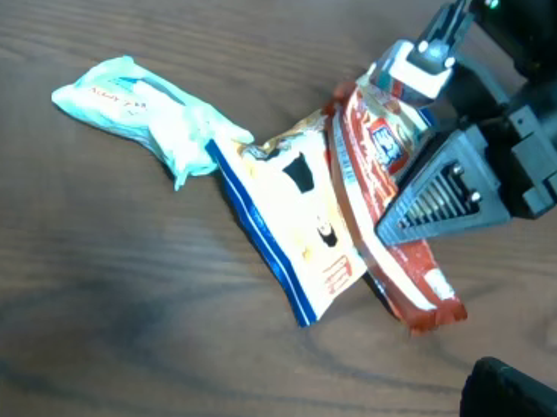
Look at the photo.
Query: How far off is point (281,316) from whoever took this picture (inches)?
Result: 12.8 inches
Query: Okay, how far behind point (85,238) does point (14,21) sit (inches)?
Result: 2.7 inches
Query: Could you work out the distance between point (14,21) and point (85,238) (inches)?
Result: 7.8 inches
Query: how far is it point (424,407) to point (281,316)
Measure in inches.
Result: 4.3 inches
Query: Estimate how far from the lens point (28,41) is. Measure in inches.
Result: 14.2 inches
